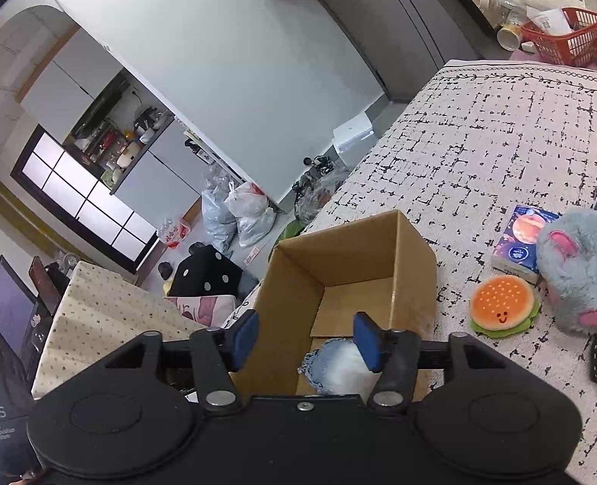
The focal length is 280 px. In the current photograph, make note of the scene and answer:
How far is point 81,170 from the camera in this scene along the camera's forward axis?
2.13 metres

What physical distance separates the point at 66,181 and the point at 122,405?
3118 mm

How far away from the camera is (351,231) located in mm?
261

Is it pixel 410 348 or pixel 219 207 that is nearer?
pixel 410 348

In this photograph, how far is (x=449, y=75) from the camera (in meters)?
0.42

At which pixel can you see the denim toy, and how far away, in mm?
(315, 363), 269 mm

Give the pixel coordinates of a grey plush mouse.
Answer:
[571,279]

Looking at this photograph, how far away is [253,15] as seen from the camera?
98.7cm

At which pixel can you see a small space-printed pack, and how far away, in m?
[523,241], 0.194 m

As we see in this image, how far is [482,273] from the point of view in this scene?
23.0 centimetres

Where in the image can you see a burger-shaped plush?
[502,302]

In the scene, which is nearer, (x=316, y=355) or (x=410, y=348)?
(x=410, y=348)

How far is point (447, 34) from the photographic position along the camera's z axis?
2.578 feet

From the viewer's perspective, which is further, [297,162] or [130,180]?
[130,180]

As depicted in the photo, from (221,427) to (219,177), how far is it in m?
1.59

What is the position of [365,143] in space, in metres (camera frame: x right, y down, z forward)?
(0.294, -0.435, 1.181)

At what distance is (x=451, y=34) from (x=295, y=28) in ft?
2.37

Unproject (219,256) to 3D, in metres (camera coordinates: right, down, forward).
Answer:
(-0.365, 0.064, 1.275)

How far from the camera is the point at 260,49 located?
1.08 m

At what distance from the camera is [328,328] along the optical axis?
310 mm

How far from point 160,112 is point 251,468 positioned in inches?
105.28
